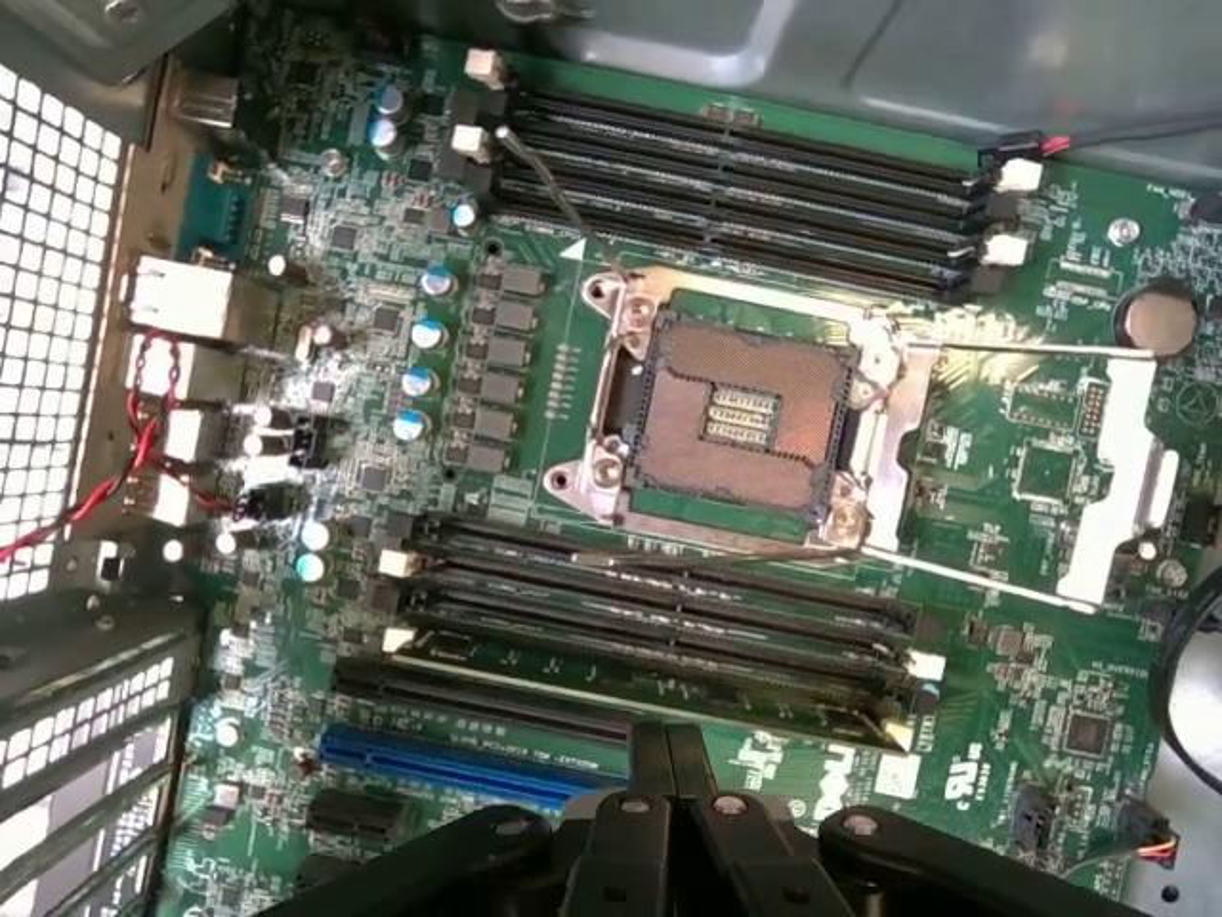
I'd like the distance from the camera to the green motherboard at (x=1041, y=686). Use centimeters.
22.1 cm.
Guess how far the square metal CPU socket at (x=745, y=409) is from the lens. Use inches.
8.7 in.
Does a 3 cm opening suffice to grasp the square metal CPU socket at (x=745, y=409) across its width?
No.
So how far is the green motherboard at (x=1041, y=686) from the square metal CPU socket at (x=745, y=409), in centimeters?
12.1 cm.
